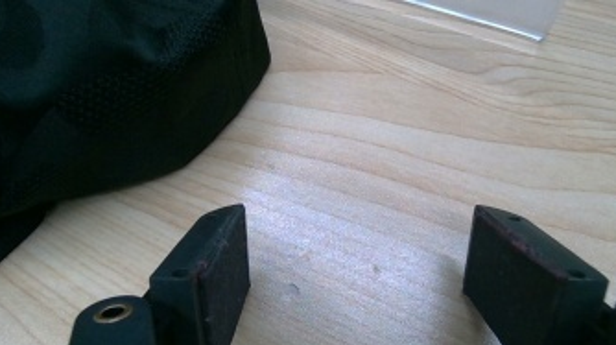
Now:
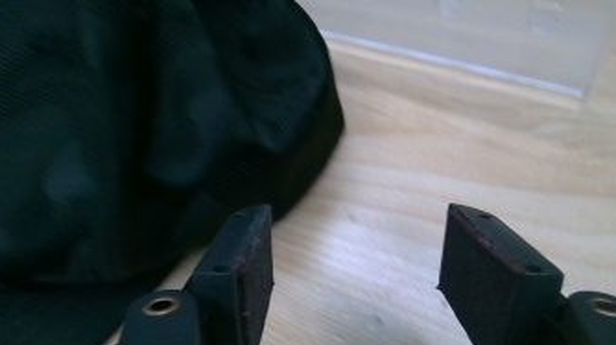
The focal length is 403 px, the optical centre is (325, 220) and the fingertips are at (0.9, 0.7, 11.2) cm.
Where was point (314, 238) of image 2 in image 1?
[221, 189]
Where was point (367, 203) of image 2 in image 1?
[291, 150]
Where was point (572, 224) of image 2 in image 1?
[526, 178]
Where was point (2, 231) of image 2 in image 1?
out of view
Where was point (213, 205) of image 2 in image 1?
[70, 133]
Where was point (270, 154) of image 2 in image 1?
[152, 68]
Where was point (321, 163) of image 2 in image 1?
[239, 103]
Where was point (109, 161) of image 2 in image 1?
out of view
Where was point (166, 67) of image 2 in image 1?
out of view
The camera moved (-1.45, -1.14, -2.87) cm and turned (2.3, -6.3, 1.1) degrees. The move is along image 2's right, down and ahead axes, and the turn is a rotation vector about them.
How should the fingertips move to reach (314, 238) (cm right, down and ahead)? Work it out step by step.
Same point in image 1: (221, 189)
Lens distortion: small
Corrected for the turn = (221, 189) rotated by (-2.3, 6.3, -1.1) degrees = (267, 207)
Parallax in x = 267 − 314 = -47 px
Pixels from centre = 267 − 325 = -58 px
Depth = (focal length × move right − pixels from centre × move ahead) ÷ parallax = (403 × (-1.45) − (-58) × (-2.87)) ÷ (-47) = (-584.35 − 166.46) ÷ (-47) = -750.81 ÷ (-47) = 16.0 cm
Right of the camera = (x − centre x) × depth ÷ focal length = (314 − 325) × 16.0 ÷ 403 = -0.4 cm
Down from the camera = (y − centre y) × depth ÷ focal length = (238 − 220) × 16.0 ÷ 403 = 0.7 cm
From the fingertips = (right, down, depth) − fingertips = (-0.4, 0.7, 16.0) − (0.9, 0.7, 11.2) = (-1.3, 0.0, 4.8) cm
Would the fingertips close on that exact spot? no
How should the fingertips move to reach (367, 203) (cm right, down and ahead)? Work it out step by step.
Same point in image 1: (291, 150)
Lens distortion: small
Corrected for the turn = (291, 150) rotated by (-2.3, 6.3, -1.1) degrees = (334, 167)
Parallax in y = 167 − 203 = -36 px
Pixels from centre = 167 − 220 = -53 px
Depth = (focal length × move down − pixels from centre × move ahead) ÷ parallax = (403 × (-1.14) − (-53) × (-2.87)) ÷ (-36) = (-459.42 − 152.11) ÷ (-36) = -611.53 ÷ (-36) = 17.0 cm
Right of the camera = (x − centre x) × depth ÷ focal length = (367 − 325) × 17.0 ÷ 403 = 1.8 cm
Down from the camera = (y − centre y) × depth ÷ focal length = (203 − 220) × 17.0 ÷ 403 = -0.7 cm
From the fingertips = (right, down, depth) − fingertips = (1.8, -0.7, 17.0) − (0.9, 0.7, 11.2) = (0.9, -1.4, 5.8) cm
Would the fingertips close on that exact spot? no
